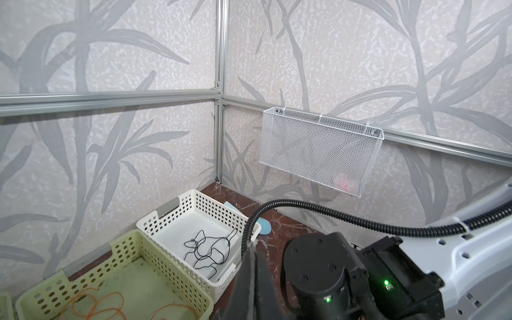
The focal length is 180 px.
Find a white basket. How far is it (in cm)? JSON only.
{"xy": [324, 149], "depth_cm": 54.1}
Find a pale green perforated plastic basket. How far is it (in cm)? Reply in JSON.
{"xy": [137, 258], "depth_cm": 49.3}
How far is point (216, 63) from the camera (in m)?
0.72
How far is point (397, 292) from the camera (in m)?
0.17
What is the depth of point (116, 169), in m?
0.51
